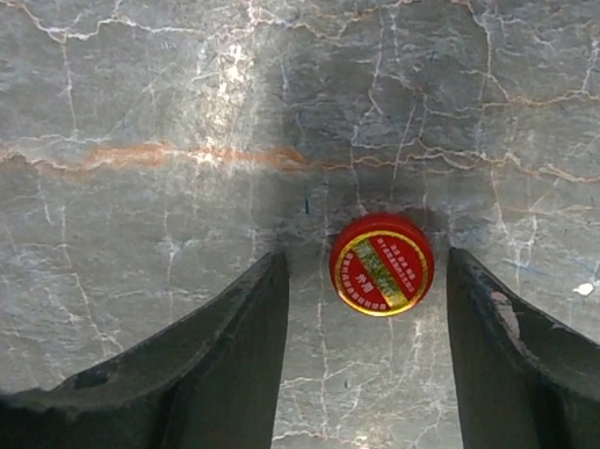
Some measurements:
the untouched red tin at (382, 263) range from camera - 0.142 m
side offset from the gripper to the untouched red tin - right 0.004 m
